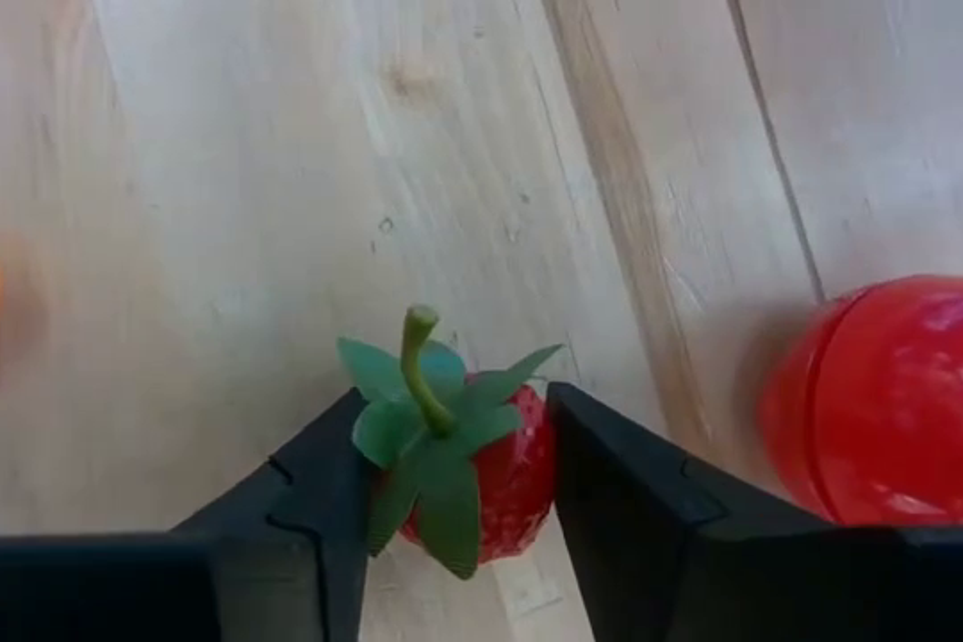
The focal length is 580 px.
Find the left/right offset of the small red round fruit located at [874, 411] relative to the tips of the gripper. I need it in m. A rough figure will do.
Right 0.06 m
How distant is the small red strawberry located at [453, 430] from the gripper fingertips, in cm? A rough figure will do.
2 cm
